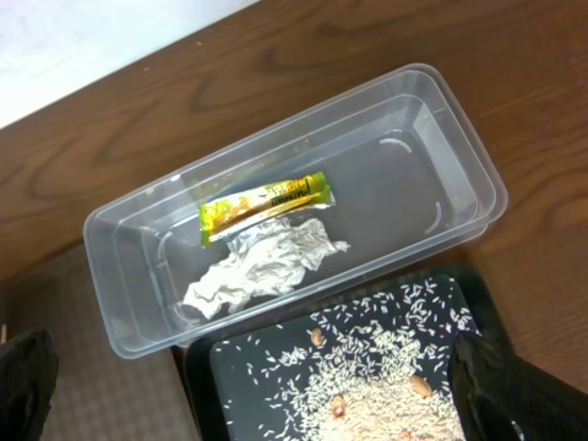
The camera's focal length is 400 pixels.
Is the black tray at pixel <260, 328> positioned to the left or right of the gripper in this frame?
a. left
b. right

b.

how far do the fingers have to go forward to get to the black tray at pixel <260, 328>
a. 0.24 metres
b. 0.36 metres

a.

